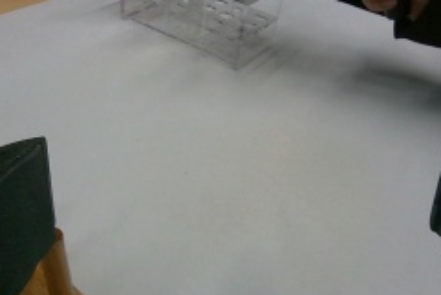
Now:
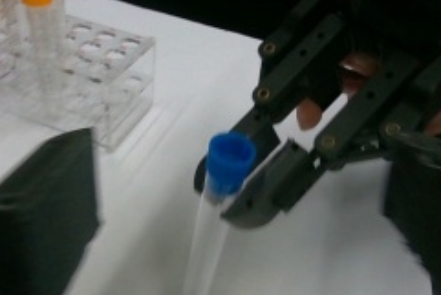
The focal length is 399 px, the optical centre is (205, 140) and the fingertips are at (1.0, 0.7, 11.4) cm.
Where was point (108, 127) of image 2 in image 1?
[239, 48]
